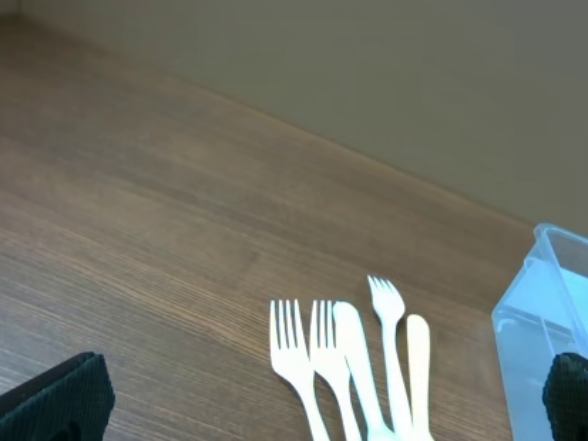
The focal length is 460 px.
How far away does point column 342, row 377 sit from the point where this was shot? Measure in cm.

~30.8 cm

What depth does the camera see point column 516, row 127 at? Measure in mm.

~542 mm

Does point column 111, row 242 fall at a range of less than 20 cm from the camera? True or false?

false

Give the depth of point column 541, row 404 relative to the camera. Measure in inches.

~11.7 in

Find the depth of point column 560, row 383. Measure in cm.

~8.7 cm

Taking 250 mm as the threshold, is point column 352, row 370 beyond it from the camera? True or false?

true

